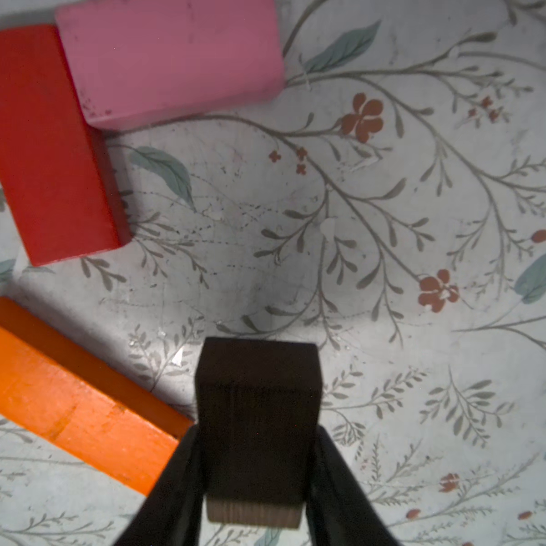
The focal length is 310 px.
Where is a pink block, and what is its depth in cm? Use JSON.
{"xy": [162, 59], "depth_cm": 8.8}
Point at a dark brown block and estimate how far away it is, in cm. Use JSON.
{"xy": [256, 380], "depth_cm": 6.8}
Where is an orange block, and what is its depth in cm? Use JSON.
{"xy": [10, 362], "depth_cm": 10.6}
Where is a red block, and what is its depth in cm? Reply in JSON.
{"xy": [50, 158], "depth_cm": 9.1}
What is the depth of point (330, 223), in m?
0.121
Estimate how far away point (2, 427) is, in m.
0.127
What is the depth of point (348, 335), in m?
0.135
